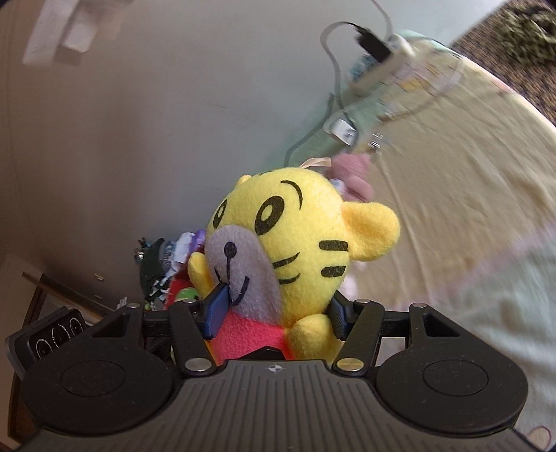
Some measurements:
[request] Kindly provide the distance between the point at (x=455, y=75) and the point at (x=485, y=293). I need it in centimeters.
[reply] 31.5 cm
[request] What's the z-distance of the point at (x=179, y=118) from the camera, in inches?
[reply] 27.3 in
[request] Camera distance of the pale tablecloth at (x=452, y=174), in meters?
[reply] 0.239 m
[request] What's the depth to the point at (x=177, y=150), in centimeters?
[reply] 78.5 cm
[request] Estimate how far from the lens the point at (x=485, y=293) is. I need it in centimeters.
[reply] 16.1 cm
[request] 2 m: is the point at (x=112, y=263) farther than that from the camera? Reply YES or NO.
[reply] NO
